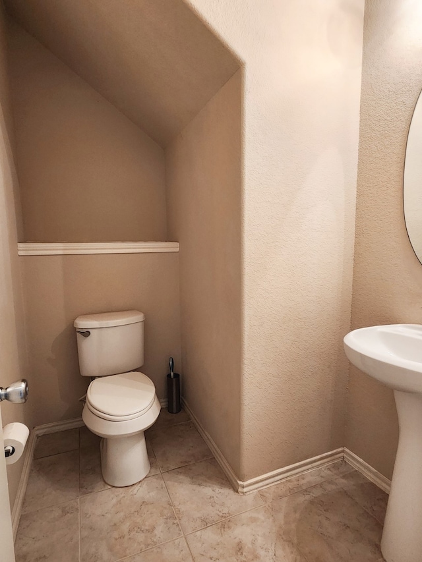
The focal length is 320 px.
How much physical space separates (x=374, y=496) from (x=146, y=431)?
4.10 feet

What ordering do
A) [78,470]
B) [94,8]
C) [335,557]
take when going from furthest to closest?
[78,470] → [94,8] → [335,557]

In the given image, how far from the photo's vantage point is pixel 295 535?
1270 millimetres

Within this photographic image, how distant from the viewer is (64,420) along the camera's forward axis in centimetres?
202

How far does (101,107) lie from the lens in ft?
7.18

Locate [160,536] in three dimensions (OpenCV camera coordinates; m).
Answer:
(-0.20, 1.02, 1.27)

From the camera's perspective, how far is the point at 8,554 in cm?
69

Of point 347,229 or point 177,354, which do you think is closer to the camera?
point 347,229

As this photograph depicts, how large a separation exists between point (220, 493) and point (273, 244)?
1.17m

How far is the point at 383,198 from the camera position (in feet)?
4.68

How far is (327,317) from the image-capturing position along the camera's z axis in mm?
1557

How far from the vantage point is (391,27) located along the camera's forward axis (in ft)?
4.38

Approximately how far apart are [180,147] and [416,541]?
6.98 ft

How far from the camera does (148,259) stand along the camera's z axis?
2115mm

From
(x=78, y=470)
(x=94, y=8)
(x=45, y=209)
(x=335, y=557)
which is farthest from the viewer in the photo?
(x=45, y=209)

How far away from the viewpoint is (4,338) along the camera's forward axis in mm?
1363

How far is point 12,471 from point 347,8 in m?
2.44

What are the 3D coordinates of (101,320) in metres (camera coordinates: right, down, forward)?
(-0.62, 0.23, 1.83)

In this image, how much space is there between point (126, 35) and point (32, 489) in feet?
7.04

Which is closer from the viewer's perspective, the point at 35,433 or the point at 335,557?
the point at 335,557

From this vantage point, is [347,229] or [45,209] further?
[45,209]

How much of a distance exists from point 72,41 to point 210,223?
1306 mm

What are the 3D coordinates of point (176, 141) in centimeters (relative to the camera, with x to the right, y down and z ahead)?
(-22, -89, 204)
